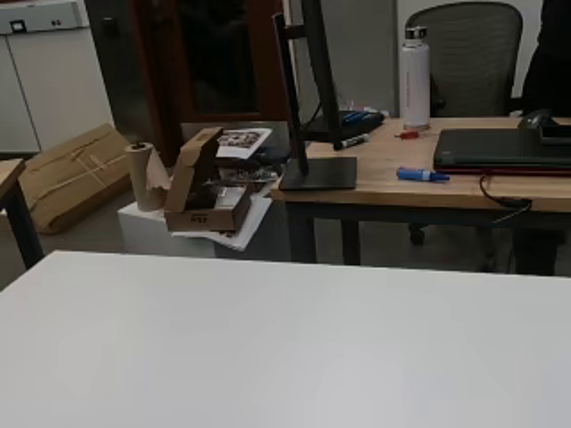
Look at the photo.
Let me check the distance from the table at (286, 348) to pixel (316, 164). Round it. Say it as you would aloud.

Sixty-seven centimetres.

Pixel (36, 304) is less than 30 centimetres from camera, true? (yes/no)

No.

Give me the range from the camera to the table at (286, 348). Round it. Say it as you would aloud.

Fifty-two centimetres.

Which one is closer up, pixel (175, 271) or pixel (338, 370)?

Pixel (338, 370).

So how far away from us is pixel (25, 321) in this picture? Round it. Say it as you would aloud.

Sixty centimetres.

does the camera sit more than 20 centimetres from pixel (416, 362)
(yes/no)

Yes.

What's the depth to pixel (316, 164)? Round it. Say it as you would aloud.

One hundred fifteen centimetres.

